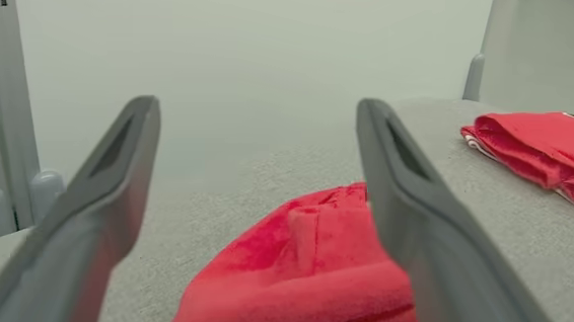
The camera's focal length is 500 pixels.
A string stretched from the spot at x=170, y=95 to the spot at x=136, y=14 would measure 13.3 cm.
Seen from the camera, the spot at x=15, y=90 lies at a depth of 56.3 cm.
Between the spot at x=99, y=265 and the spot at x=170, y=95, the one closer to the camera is the spot at x=99, y=265.
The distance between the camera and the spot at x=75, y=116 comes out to 62.6 cm.
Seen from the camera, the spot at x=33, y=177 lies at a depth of 63.3 cm.
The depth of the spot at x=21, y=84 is 56.3 cm.
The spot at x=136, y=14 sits 60.7 cm from the camera.
